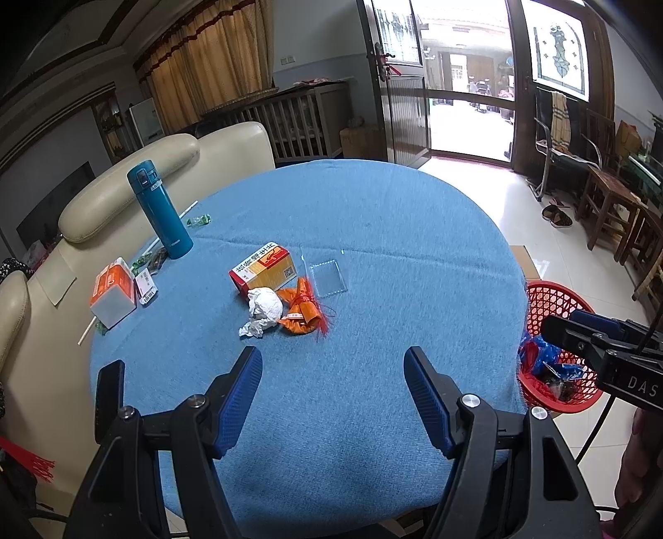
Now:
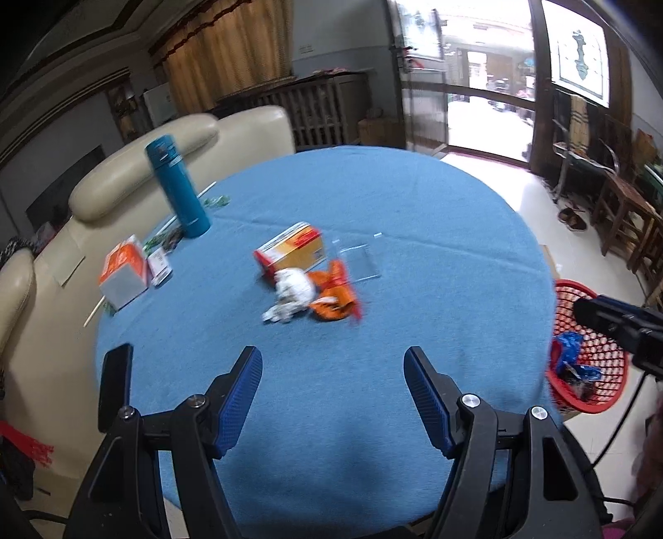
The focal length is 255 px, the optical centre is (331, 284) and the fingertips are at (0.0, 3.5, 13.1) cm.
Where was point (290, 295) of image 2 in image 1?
[261, 312]
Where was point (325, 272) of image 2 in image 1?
[294, 289]
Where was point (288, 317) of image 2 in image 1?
[260, 333]
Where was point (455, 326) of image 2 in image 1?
[418, 336]
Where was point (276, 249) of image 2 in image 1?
[248, 269]
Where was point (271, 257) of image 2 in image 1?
[244, 277]
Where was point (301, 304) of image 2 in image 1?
[271, 321]
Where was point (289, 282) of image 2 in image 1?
[259, 300]
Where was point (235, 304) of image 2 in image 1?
[216, 321]
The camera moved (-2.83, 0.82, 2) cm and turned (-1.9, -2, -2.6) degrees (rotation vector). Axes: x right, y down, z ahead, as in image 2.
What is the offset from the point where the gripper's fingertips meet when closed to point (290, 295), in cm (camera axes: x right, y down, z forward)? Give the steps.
In image 1: (261, 312)
Lens distortion: too large to triangulate
Estimated depth ≈ 26.7 cm
Right of the camera = (x - centre x) · depth / focal length = (290 - 331) · 26.7 / 255 = -4.3 cm
Down from the camera = (y - centre y) · depth / focal length = (295 - 284) · 26.7 / 255 = 1.2 cm
Offset = (right, down, depth) - fingertips = (-4.3, 1.2, 26.7) - (0.0, 3.5, 13.1) = (-4.3, -2.3, 13.6) cm
Between the fingers? no
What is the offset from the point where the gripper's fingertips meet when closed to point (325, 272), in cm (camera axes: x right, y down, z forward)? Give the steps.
In image 1: (294, 289)
Lens distortion: small
With the camera's turn undone = (294, 289) rotated by (1.9, 2, 2.6) degrees = (303, 279)
Shift in x = 303 - 325 = -22 px
Pixels from centre = 303 - 331 = -28 px
Depth = (focal length · move right - pixels from centre · move ahead) / shift = (255 · (-2.83) - (-28) · 2) / (-22) = (-721.65 - (-56)) / (-22) = -665.65 / (-22) = 30.3 cm
Right of the camera = (x - centre x) · depth / focal length = (325 - 331) · 30.3 / 255 = -0.7 cm
Down from the camera = (y - centre y) · depth / focal length = (272 - 284) · 30.3 / 255 = -1.4 cm
Offset = (right, down, depth) - fingertips = (-0.7, -1.4, 30.3) - (0.0, 3.5, 13.1) = (-0.7, -4.9, 17.2) cm
Between the fingers? no
